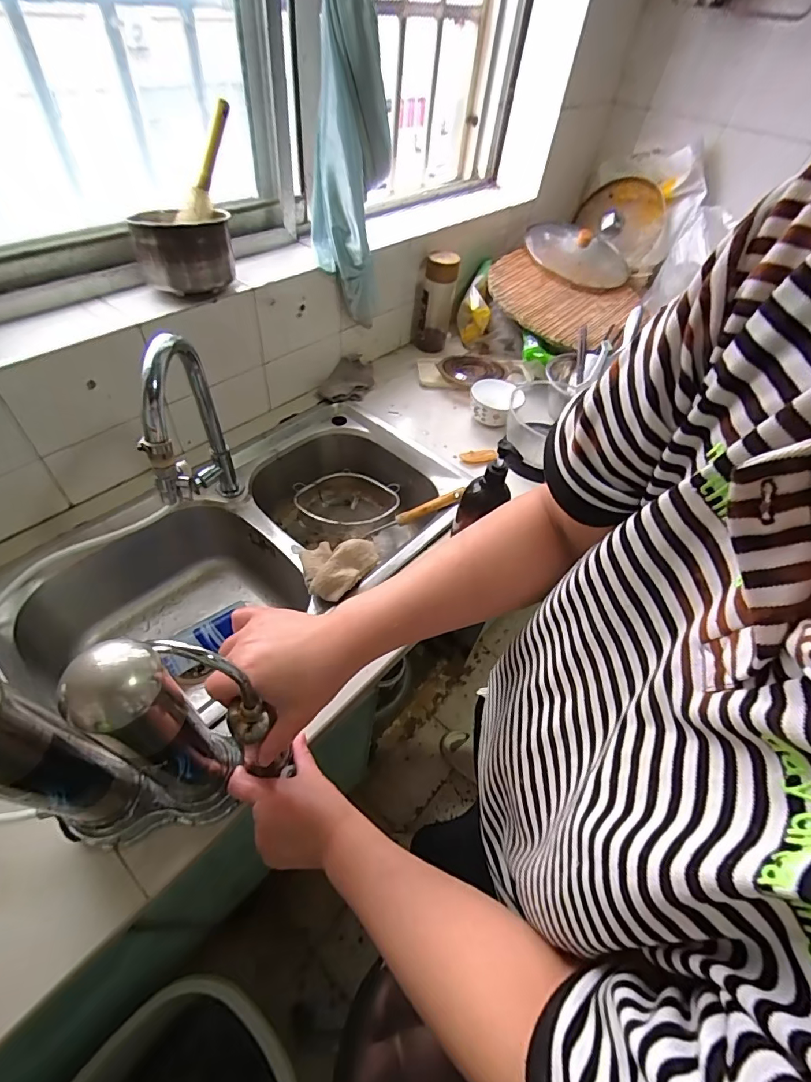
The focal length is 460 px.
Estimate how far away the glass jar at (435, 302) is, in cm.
109.6
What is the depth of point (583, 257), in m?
1.16
